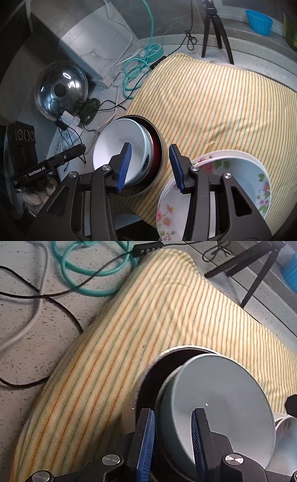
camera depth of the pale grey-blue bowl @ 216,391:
174 mm
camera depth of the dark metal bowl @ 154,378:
173 mm
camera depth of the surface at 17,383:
214 mm
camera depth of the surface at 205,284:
395 mm
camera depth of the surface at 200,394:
166 mm
